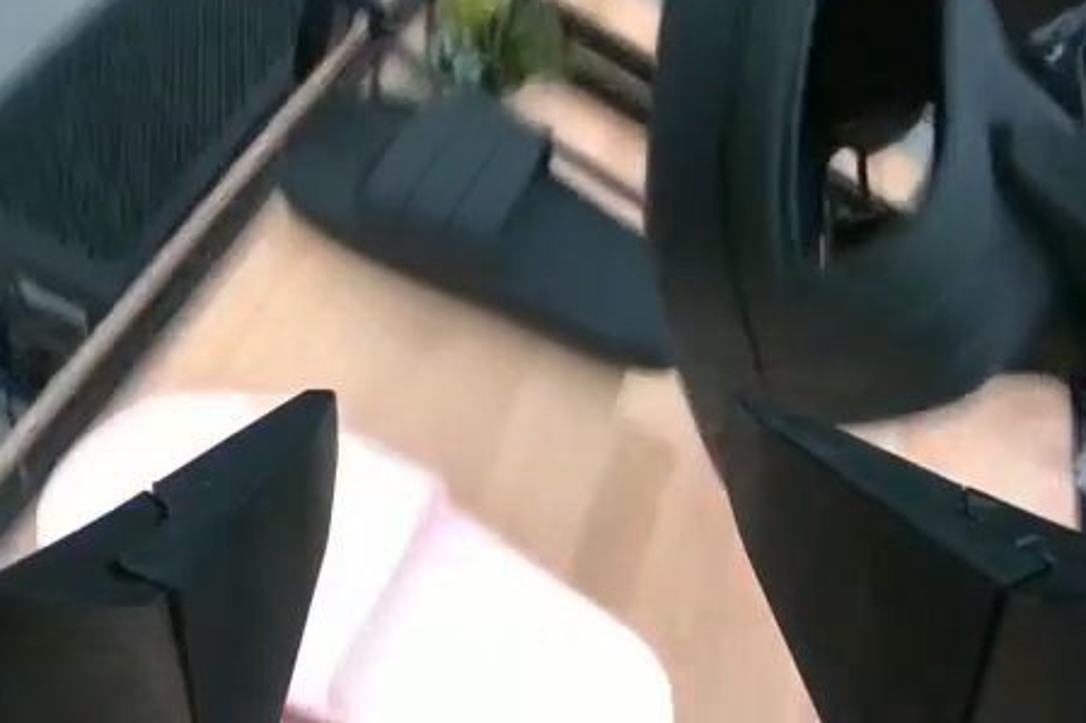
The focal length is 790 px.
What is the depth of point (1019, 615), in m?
0.058
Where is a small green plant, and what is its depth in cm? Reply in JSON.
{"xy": [497, 35], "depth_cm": 60.1}
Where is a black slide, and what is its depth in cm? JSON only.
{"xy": [422, 182], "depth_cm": 36.4}
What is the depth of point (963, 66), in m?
0.142
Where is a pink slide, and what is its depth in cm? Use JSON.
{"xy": [453, 639], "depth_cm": 29.3}
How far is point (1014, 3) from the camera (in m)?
0.496
